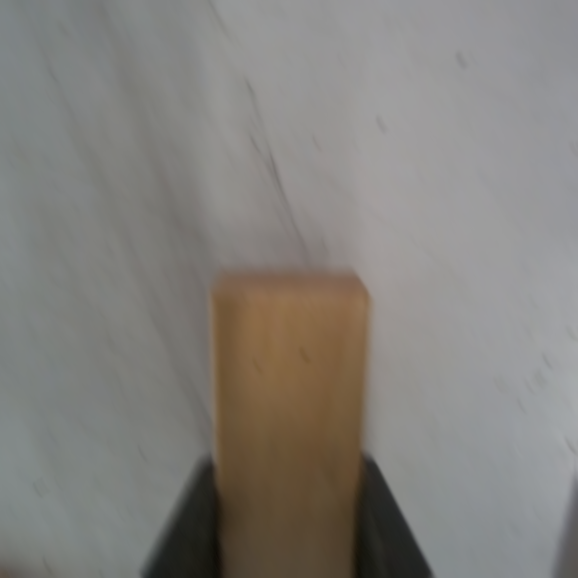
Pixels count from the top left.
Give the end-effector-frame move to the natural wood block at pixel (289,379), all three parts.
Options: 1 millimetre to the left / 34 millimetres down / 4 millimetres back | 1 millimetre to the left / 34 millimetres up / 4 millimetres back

1 millimetre to the left / 34 millimetres up / 4 millimetres back

